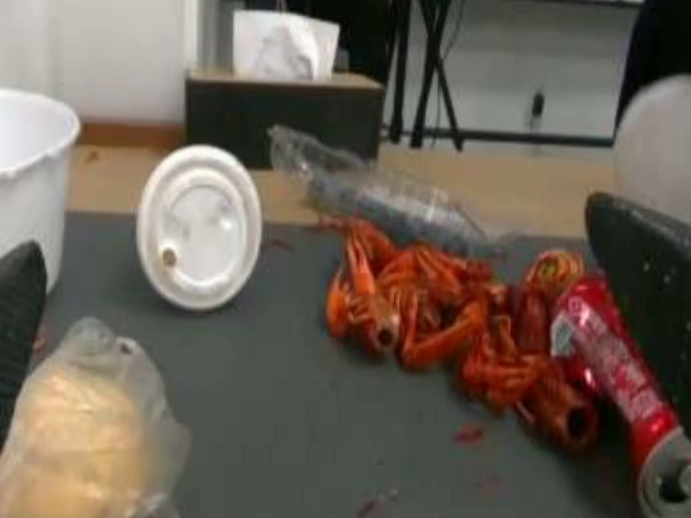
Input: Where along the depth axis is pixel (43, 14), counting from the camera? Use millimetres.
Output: 759 millimetres
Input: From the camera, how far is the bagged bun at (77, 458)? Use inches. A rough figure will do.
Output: 11 inches
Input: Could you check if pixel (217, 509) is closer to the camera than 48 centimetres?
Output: yep
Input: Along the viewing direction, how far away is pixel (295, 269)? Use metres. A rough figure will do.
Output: 0.55 metres
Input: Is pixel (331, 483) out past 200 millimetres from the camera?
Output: yep
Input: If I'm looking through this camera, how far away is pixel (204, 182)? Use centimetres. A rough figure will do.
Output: 45 centimetres
